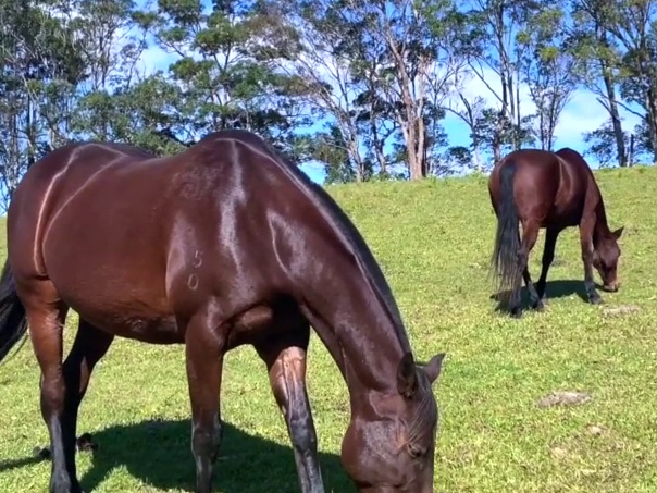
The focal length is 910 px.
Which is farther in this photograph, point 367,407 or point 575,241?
point 575,241

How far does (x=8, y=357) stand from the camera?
11.0 m

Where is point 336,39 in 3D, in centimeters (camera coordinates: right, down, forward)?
(44, -1000, 4408)

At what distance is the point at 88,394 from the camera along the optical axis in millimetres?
8813

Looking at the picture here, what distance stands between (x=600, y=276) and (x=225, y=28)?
111 ft

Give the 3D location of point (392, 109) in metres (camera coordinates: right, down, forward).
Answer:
(3.26, -6.96, 46.00)

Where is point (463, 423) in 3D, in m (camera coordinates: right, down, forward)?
(1.00, 1.30, 6.61)

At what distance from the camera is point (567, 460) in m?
5.51

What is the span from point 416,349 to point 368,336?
5442mm

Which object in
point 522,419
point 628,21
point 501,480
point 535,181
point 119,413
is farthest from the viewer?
point 628,21

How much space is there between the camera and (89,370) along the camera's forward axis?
20.6 feet

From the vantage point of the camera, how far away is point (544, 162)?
11.6 metres

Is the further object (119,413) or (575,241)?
(575,241)

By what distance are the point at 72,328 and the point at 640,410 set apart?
27.2 ft

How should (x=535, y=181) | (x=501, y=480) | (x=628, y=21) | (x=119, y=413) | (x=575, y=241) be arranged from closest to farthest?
1. (x=501, y=480)
2. (x=119, y=413)
3. (x=535, y=181)
4. (x=575, y=241)
5. (x=628, y=21)

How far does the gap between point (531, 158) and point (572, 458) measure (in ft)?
22.0

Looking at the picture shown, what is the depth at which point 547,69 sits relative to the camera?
41.5 meters

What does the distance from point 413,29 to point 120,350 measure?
3472cm

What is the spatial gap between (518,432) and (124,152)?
3257 mm

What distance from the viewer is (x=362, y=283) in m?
4.36

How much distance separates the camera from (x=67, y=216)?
546 cm

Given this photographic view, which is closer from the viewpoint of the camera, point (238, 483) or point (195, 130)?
point (238, 483)

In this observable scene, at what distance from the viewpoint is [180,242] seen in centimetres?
462
